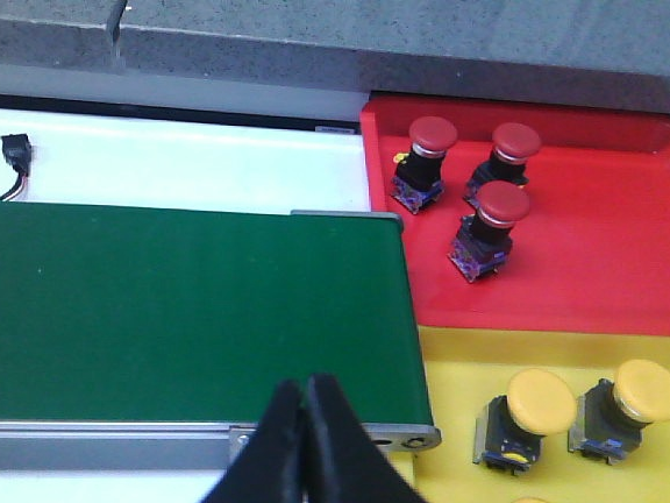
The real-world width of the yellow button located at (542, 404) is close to 36 mm.
